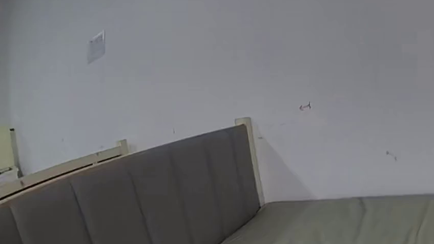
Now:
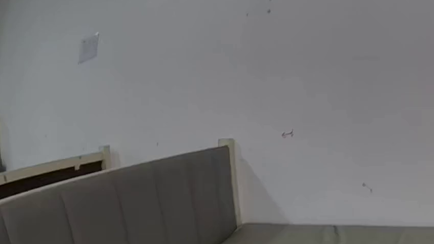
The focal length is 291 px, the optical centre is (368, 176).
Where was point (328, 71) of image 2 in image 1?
[341, 40]
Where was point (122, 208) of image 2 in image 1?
[138, 194]
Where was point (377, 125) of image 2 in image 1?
[397, 91]
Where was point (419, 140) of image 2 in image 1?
out of view
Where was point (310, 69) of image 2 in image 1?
[322, 40]
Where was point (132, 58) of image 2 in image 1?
[140, 51]
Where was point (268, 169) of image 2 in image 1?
[287, 146]
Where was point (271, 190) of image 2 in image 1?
[292, 167]
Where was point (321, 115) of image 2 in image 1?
[337, 85]
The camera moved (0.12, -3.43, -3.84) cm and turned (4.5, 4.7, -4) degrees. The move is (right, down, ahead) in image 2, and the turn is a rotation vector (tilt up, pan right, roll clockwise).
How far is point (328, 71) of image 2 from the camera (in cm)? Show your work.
In image 1: (341, 40)
Lens distortion: too large to triangulate
Depth: about 112.7 cm
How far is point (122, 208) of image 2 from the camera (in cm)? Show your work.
In image 1: (138, 194)
Lens distortion: too large to triangulate
Depth: about 56.0 cm
